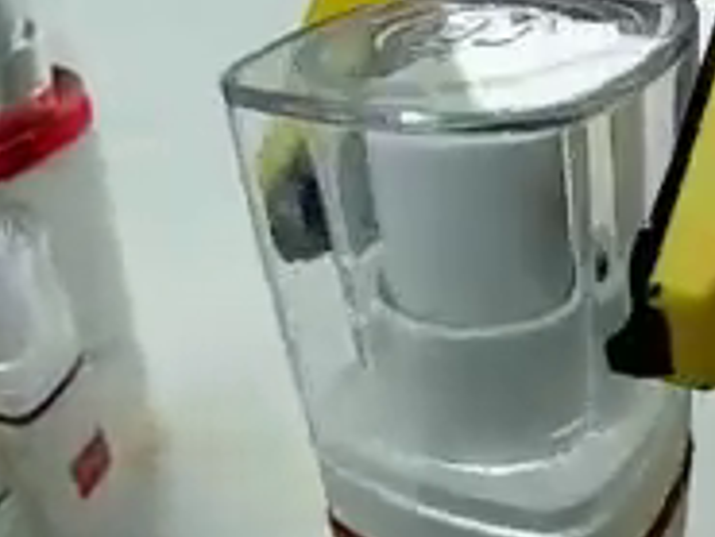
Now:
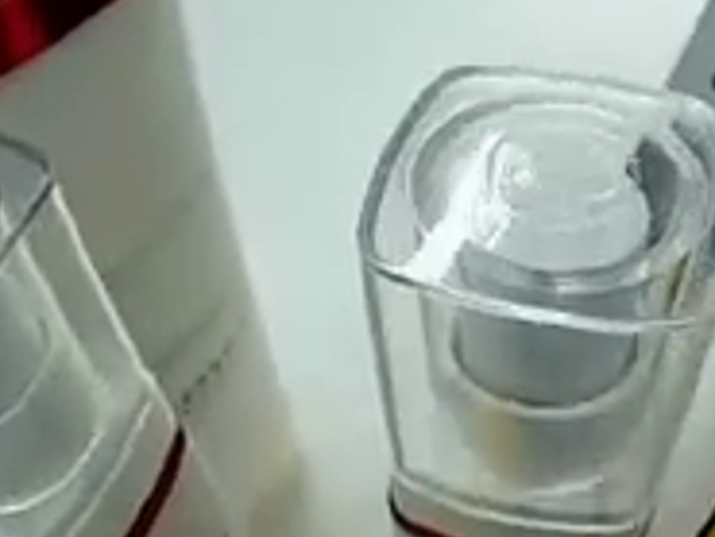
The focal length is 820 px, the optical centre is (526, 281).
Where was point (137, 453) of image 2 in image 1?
[57, 359]
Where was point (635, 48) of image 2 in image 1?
hidden
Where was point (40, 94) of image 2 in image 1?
[29, 187]
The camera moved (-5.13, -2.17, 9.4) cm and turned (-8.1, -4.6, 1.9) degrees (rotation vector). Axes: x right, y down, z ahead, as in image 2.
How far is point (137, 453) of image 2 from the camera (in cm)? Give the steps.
Match in image 1: (57, 359)
Lens distortion: too large to triangulate
Depth ≈ 8.0 cm
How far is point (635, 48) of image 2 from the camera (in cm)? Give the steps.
Match in image 1: hidden, so can't triangulate
Depth ≈ 30.1 cm
